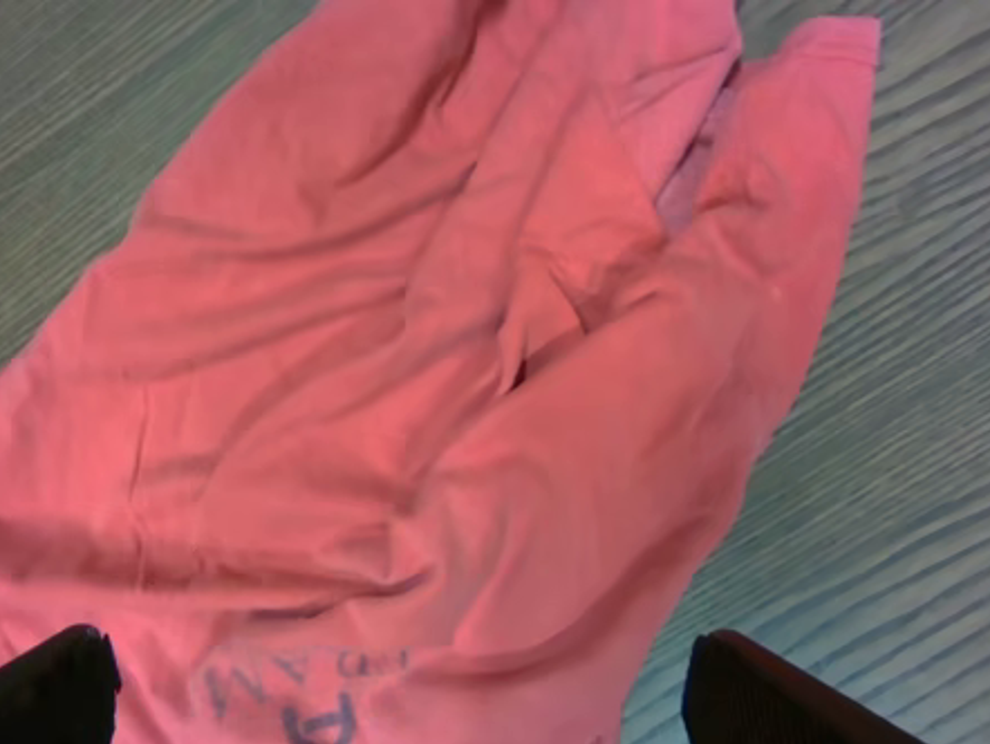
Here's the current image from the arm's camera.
Give the along-axis distance from the fingertip plane to the fabric seen at (357, 447). Give it in centimeters.
Answer:
22.8 centimetres from the fingertips.
How far to the side of the end effector does the fabric seen at (357, 447) lie in centimeters?
Answer:
Maybe 2.1 centimetres to the left.
